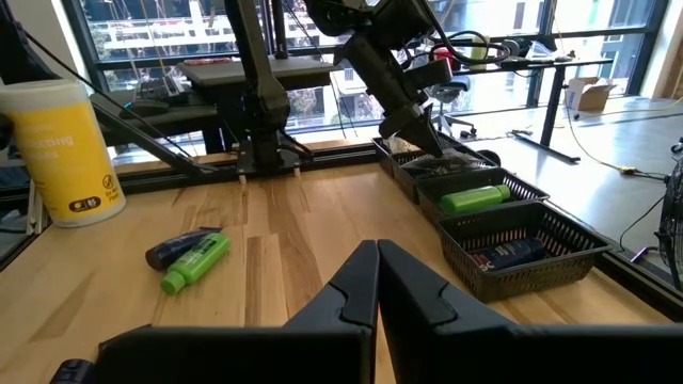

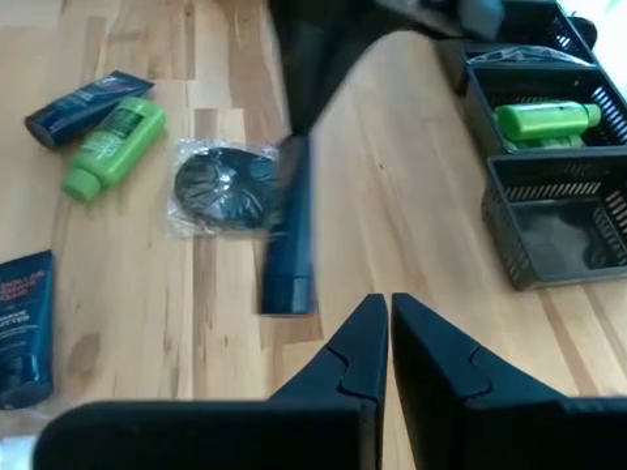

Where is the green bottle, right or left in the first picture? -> left
